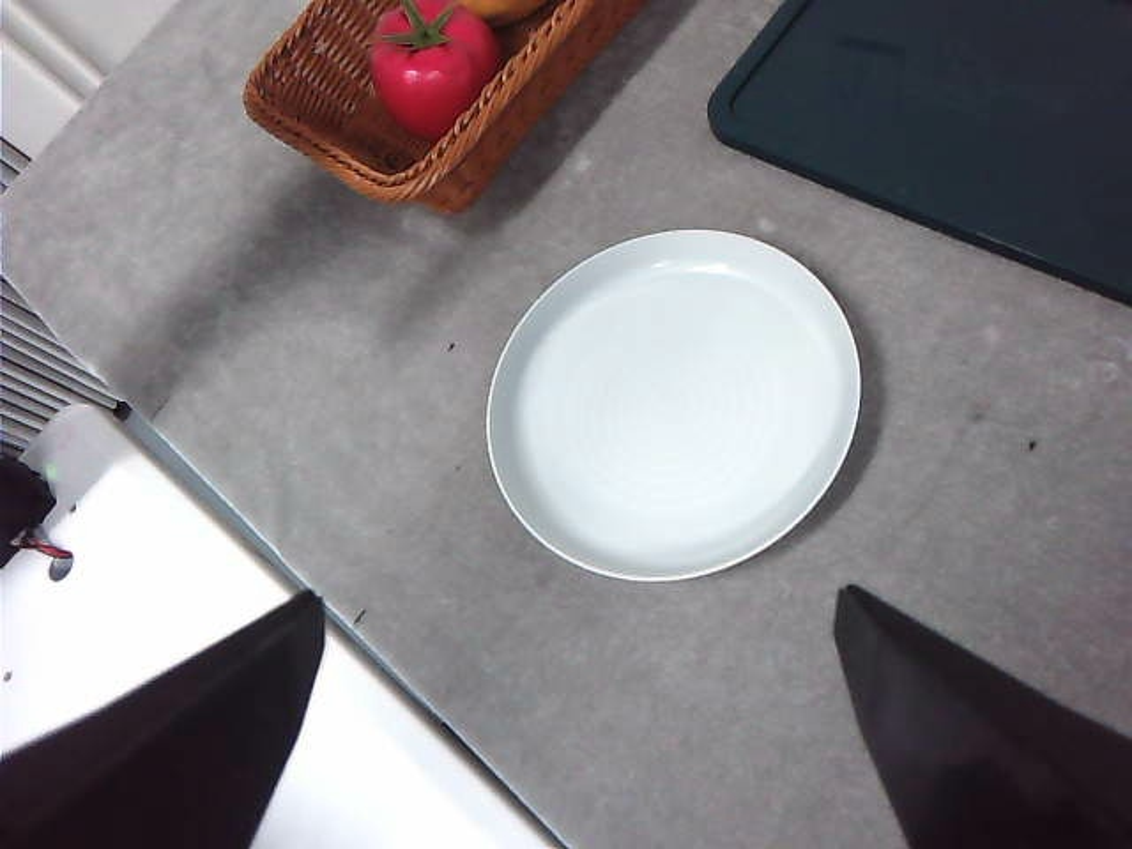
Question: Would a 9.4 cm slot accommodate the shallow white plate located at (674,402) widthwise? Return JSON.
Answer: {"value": false}

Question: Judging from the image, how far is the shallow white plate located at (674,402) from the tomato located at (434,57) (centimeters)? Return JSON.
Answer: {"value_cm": 24.8}

